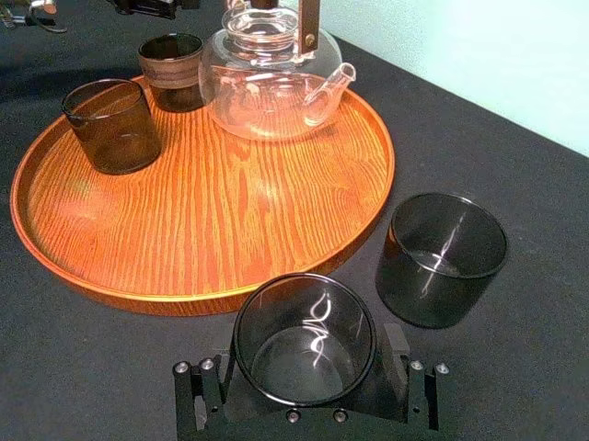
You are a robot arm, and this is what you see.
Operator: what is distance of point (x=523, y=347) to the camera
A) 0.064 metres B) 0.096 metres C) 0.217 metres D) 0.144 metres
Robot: C
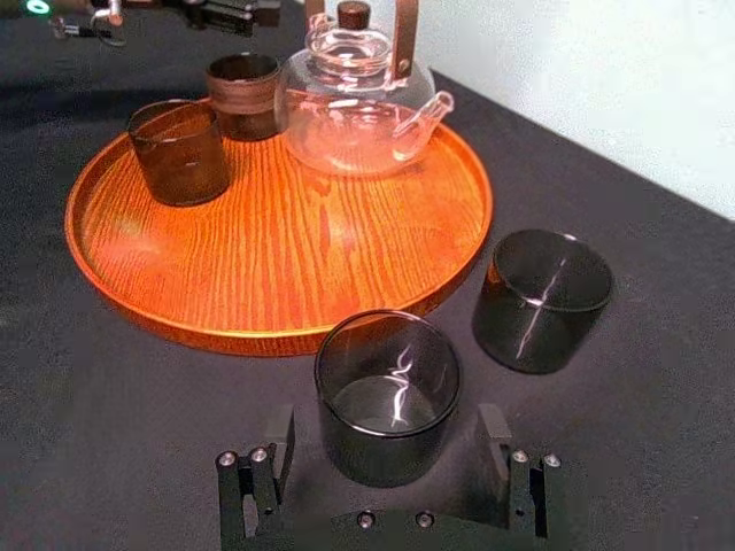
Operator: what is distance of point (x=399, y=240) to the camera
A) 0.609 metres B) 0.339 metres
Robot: B
